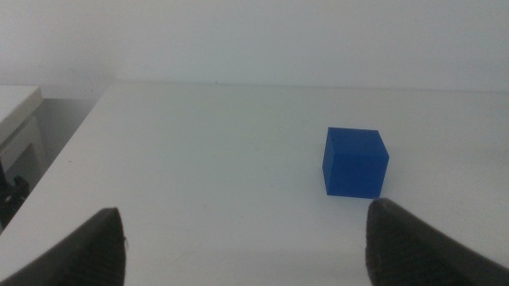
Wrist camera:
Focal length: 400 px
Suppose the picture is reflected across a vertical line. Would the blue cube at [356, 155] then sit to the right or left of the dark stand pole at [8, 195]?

left

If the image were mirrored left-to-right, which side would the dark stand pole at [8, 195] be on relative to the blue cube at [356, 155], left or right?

right

